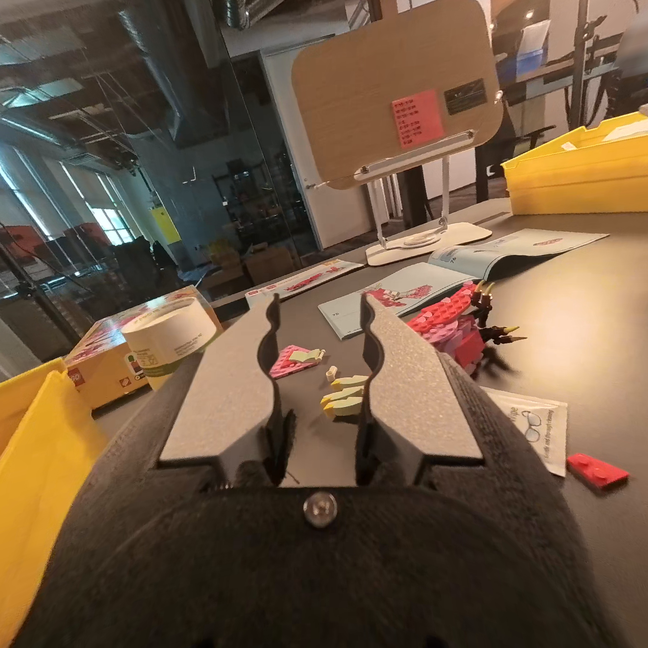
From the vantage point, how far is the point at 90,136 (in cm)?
438.6

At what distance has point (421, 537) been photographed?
0.153ft

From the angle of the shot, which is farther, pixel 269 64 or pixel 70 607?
pixel 269 64

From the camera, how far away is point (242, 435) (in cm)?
6.7

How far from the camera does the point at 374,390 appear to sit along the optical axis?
0.260 feet

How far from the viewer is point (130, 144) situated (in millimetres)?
4525

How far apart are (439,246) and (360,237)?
3.853 metres

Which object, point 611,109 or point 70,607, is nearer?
point 70,607

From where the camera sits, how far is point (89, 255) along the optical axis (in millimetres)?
3973

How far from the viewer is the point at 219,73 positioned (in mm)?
3491

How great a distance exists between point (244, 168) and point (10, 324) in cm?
356.2

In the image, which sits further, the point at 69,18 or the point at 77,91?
the point at 77,91

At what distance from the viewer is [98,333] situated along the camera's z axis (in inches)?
16.72

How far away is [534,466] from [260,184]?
5.036 metres

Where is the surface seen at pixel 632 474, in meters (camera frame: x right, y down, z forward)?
(0.149, 0.072, 0.131)

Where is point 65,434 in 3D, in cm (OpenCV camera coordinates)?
(-16.6, 7.1, 17.5)

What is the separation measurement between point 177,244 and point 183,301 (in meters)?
5.523
